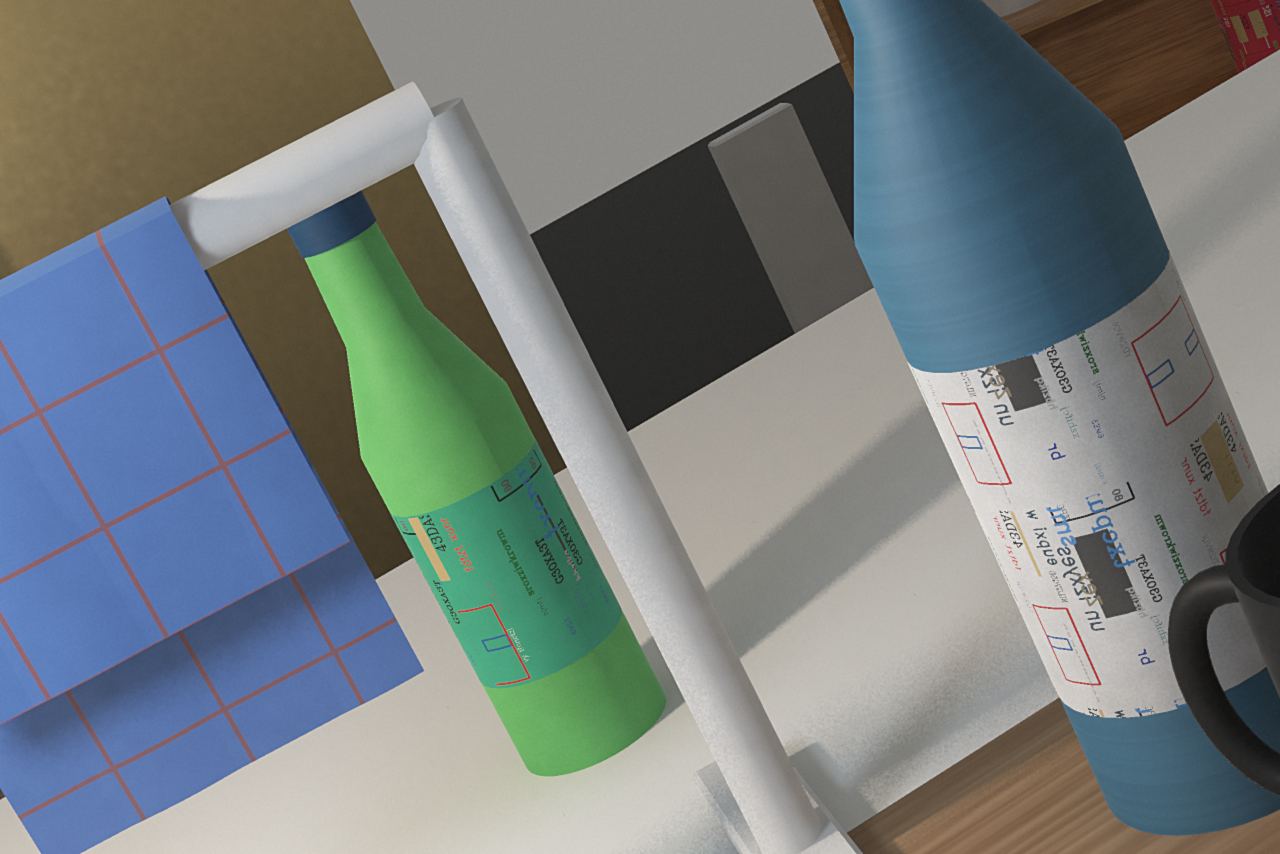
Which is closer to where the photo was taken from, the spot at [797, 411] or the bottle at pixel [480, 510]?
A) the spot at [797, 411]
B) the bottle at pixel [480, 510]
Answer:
B)
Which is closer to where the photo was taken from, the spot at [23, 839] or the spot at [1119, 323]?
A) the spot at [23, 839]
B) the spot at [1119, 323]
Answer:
B)
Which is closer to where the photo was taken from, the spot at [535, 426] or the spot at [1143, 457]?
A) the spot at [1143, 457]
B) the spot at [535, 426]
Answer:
A)
